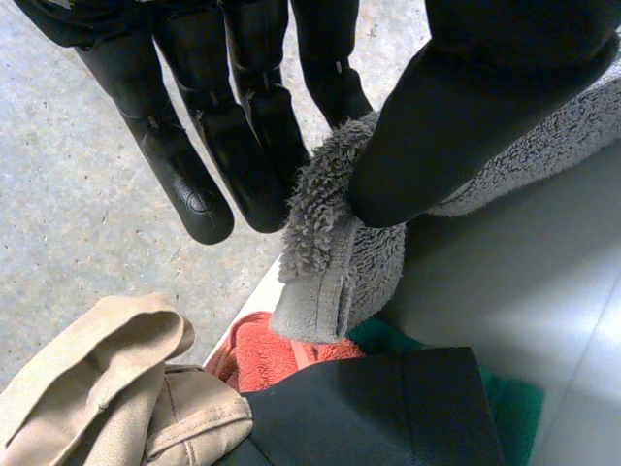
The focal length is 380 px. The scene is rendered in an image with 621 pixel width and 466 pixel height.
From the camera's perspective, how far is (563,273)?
193 mm

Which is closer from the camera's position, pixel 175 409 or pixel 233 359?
pixel 175 409

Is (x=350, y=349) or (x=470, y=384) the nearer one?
(x=470, y=384)

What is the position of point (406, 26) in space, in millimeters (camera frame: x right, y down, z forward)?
(195, -433, 781)

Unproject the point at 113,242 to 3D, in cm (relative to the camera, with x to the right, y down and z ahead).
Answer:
(-30.6, 0.9, 58.4)

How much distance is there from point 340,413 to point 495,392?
7.5 cm

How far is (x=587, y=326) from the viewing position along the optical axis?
0.168 m

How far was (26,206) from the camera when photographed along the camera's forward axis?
543 mm

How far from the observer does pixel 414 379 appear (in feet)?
0.509

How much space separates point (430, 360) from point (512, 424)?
0.047 m

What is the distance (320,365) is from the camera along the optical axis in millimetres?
186

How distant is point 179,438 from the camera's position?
19.3 cm

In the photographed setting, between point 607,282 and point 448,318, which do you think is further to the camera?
point 448,318

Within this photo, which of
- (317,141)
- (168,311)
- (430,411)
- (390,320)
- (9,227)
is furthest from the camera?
(317,141)

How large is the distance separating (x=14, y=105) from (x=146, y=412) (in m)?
0.558

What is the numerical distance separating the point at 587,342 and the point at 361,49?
712 mm

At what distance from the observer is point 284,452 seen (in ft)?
0.620

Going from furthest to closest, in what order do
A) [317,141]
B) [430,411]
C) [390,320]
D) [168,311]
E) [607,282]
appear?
[317,141]
[390,320]
[168,311]
[607,282]
[430,411]

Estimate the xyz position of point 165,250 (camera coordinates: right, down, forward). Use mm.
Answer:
(-235, 24, 612)

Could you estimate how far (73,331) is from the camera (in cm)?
23.9

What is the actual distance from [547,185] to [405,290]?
0.116 metres

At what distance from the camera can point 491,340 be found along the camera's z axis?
20.1cm

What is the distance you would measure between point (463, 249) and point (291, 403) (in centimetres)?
15.6
